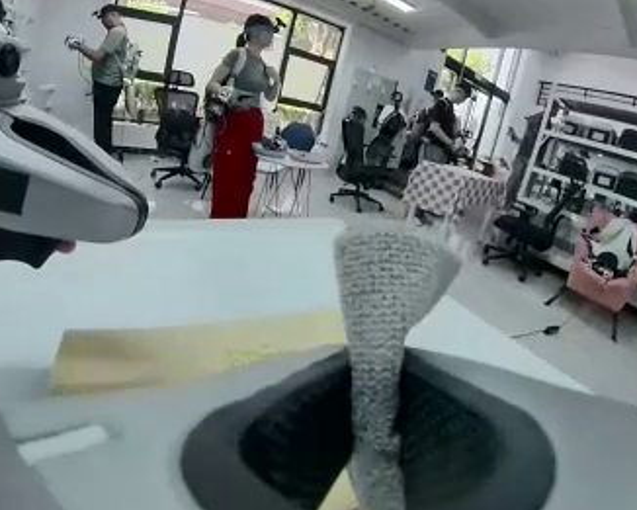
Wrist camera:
How far into the scene is the surface at (454, 55), counting from the camera? -> 4.5 m.
Which is closer: the surface at (139, 102), the surface at (614, 274)? -> The surface at (614, 274).
What is the true 3D distance from the surface at (454, 55) to the surface at (614, 274)? -> 5.1 m.
Camera distance of the surface at (618, 235)? -> 1.5 m.
Depth reading at the surface at (538, 163)? -> 2.6 m.
